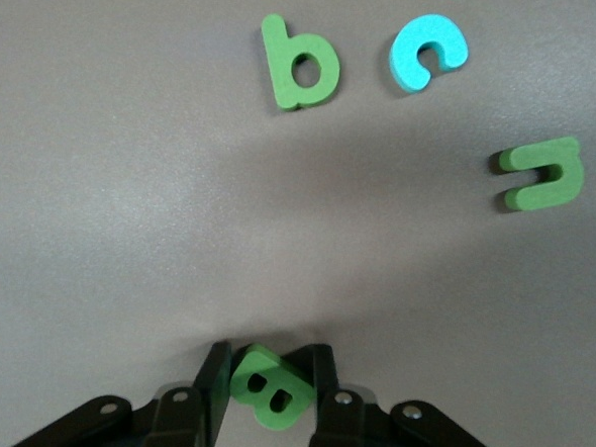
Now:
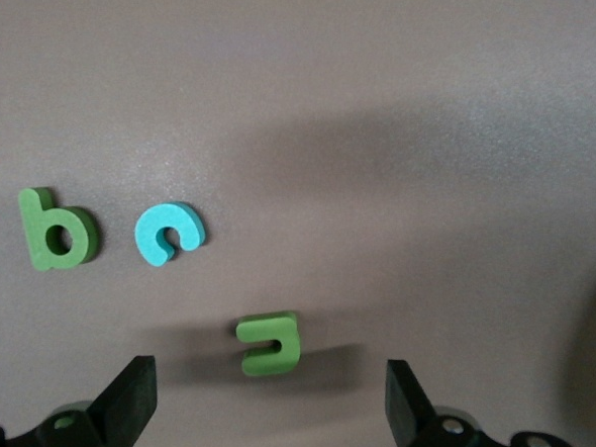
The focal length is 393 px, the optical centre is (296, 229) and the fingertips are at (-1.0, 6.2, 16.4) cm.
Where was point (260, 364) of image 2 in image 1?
[536, 195]
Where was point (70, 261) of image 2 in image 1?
[319, 93]
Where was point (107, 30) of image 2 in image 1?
out of view
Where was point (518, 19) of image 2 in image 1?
out of view
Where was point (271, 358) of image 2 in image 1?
[549, 187]
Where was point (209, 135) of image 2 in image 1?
out of view
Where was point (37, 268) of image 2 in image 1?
[282, 106]
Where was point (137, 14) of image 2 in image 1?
out of view
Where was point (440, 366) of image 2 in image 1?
out of view
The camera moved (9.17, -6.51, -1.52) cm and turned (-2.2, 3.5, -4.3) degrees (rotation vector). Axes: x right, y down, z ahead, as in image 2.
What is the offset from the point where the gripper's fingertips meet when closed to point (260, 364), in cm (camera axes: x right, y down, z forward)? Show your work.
Same point in image 1: (536, 195)
Lens distortion: small
With the camera's turn undone = (536, 195) rotated by (2.2, -3.5, 4.3) degrees = (507, 198)
Disparity in x = 507 - 260 = 247 px
Pixels from centre = 507 - 296 = 211 px
Depth = (focal length * move right - pixels from centre * move ahead) / disparity = (393 * 9.17 - 211 * (-1.52)) / 247 = (3603.81 - (-320.72)) / 247 = 3924.53 / 247 = 15.9 cm
Right of the camera = (x - centre x) * depth / focal length = (260 - 296) * 15.9 / 393 = -1.5 cm
Down from the camera = (y - centre y) * depth / focal length = (364 - 229) * 15.9 / 393 = 5.5 cm
From the fingertips = (right, down, depth) - fingertips = (-1.5, 5.5, 15.9) - (-1.0, 6.2, 16.4) = (-0.5, -0.7, -0.5) cm
Would closing now pinch that exact spot? yes
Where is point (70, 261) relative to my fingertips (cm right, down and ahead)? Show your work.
Same point in image 1: (319, 93)
Lens distortion: small
With the camera's turn undone = (319, 93) rotated by (2.2, -3.5, 4.3) degrees = (306, 77)
Disparity in x = 306 - 70 = 236 px
Pixels from centre = 306 - 296 = 10 px
Depth = (focal length * move right - pixels from centre * move ahead) / disparity = (393 * 9.17 - 10 * (-1.52)) / 236 = (3603.81 - (-15.2)) / 236 = 3619.01 / 236 = 15.3 cm
Right of the camera = (x - centre x) * depth / focal length = (70 - 296) * 15.3 / 393 = -8.8 cm
Down from the camera = (y - centre y) * depth / focal length = (261 - 229) * 15.3 / 393 = 1.2 cm
From the fingertips = (right, down, depth) - fingertips = (-8.8, 1.2, 15.3) - (-1.0, 6.2, 16.4) = (-7.8, -5.0, -1.1) cm
Would closing now pinch that exact spot? no
